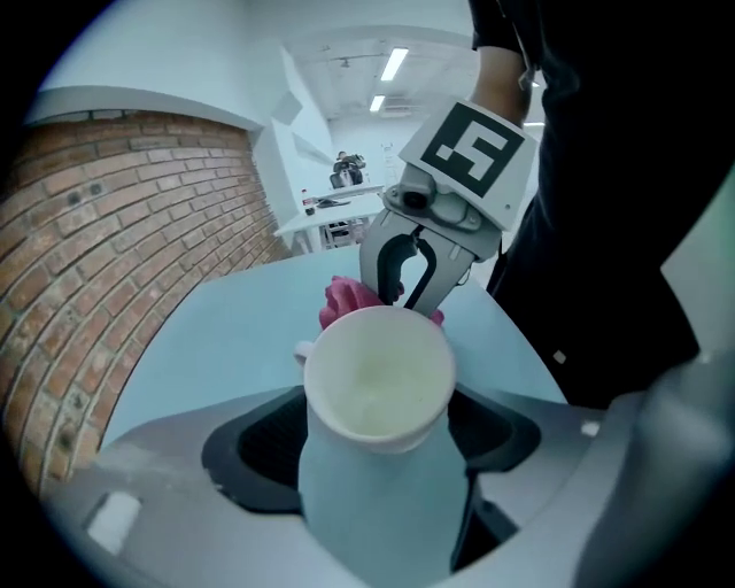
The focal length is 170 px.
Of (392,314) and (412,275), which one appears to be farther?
(412,275)

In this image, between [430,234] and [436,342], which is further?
[430,234]

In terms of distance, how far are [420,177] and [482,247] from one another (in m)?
0.064

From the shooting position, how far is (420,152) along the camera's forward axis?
8.7 centimetres

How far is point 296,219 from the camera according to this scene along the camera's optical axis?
0.912 metres

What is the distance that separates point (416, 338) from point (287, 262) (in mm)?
437

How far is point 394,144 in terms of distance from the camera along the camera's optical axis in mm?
3431

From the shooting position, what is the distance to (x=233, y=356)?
8.51 inches

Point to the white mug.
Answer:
[379,389]

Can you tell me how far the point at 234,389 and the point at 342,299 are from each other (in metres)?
0.195

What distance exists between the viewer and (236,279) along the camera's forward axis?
1.378 feet

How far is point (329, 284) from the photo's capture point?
32.3 cm

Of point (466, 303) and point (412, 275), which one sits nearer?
point (466, 303)

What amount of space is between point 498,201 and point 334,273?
0.310 meters

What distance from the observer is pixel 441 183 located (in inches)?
3.64

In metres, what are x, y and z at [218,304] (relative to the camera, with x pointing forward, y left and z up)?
(0.335, 0.365, -0.015)

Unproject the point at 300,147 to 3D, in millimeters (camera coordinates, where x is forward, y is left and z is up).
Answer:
(1740, 931, 1976)

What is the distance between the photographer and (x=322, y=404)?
87mm
